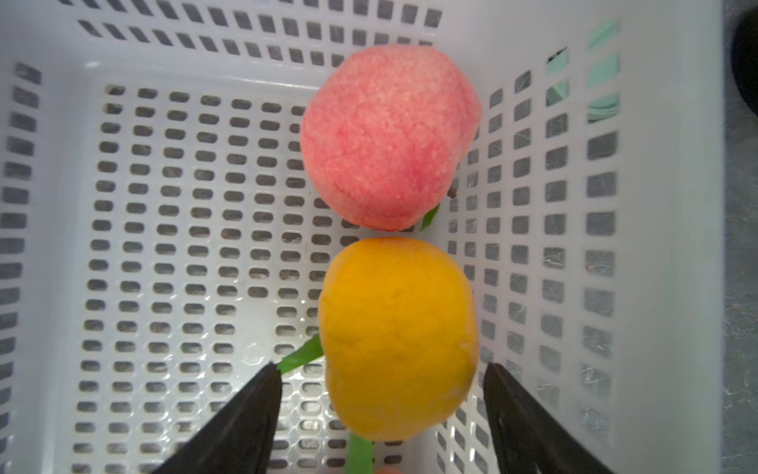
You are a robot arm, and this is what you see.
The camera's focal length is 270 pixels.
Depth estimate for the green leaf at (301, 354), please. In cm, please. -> 13.0 centimetres
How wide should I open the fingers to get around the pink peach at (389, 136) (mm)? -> 57 millimetres
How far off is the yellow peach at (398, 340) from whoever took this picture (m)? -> 0.088 metres
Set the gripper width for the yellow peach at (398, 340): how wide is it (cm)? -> 5.5 centimetres
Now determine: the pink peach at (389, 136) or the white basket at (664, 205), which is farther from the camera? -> The pink peach
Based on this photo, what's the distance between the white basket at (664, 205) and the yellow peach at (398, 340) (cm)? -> 7.8 centimetres
